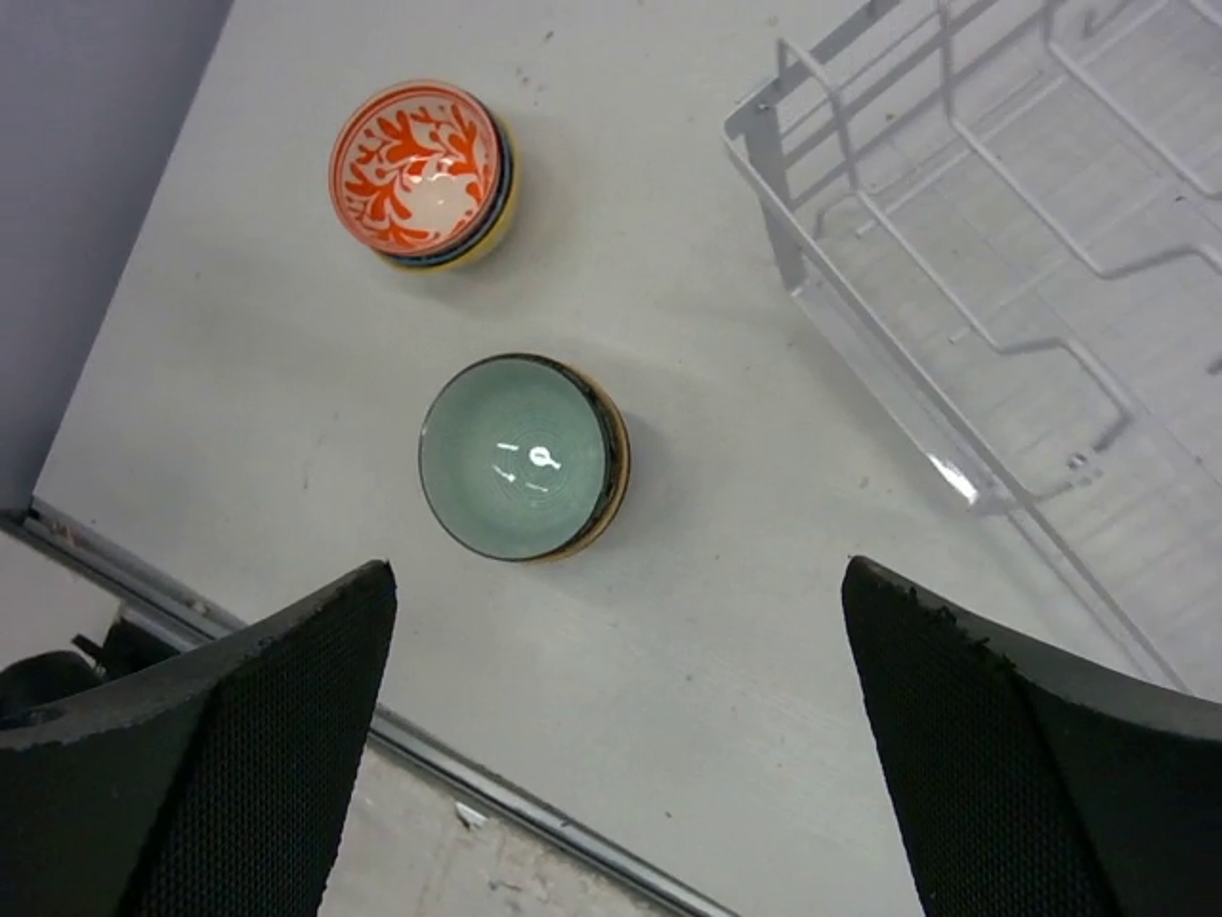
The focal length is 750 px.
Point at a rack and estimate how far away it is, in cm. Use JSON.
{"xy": [993, 251], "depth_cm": 44.6}
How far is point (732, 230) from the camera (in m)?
0.495
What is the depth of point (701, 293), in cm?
49.6
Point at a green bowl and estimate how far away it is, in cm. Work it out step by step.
Position in the image: (520, 457)
Edge pixels: (417, 457), (629, 457)
Size in the image = 629 − 417 = 212 px
True size ≈ 12.0 cm
Distance = focal length × true size ÷ size in the image = 750 × 12.0 ÷ 212 = 42.5 cm
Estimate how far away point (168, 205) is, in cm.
64.1
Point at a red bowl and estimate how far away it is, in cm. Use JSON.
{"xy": [417, 170], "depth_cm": 52.0}
